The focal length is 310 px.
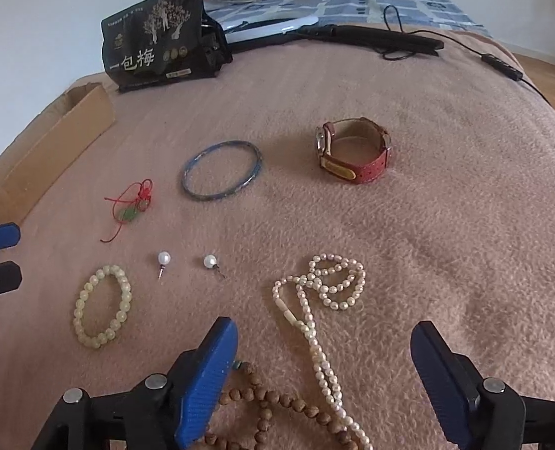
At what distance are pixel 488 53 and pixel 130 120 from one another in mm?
528

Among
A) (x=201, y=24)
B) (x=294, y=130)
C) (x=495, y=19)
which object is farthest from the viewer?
(x=495, y=19)

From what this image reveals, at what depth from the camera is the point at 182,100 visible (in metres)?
0.372

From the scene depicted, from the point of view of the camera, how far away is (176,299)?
0.600 ft

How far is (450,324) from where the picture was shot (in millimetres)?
136

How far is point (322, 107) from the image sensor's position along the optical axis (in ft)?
0.939

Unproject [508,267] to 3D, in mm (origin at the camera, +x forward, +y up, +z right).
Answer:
(145, -25, 138)

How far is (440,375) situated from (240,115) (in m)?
0.293

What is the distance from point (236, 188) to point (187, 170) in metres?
0.060

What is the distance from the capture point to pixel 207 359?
3.54 inches

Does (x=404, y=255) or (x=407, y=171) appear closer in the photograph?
(x=404, y=255)

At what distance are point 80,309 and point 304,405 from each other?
17.8cm

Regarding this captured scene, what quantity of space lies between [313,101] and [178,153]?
0.475ft

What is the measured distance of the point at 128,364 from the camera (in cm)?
16.0

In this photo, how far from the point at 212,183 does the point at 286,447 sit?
19.3cm

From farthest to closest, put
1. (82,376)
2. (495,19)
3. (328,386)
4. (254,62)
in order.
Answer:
1. (495,19)
2. (254,62)
3. (82,376)
4. (328,386)

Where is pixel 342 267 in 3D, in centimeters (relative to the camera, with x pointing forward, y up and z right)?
(17.2, -2.4, 3.7)

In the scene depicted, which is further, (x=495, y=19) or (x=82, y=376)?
(x=495, y=19)

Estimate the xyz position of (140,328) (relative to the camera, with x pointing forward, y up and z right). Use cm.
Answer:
(17.4, -6.4, -8.9)

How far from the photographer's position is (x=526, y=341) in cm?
11.5

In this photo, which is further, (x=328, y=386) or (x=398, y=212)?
(x=398, y=212)

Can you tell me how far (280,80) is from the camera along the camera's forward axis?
0.349 metres

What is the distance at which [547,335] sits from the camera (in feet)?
0.370
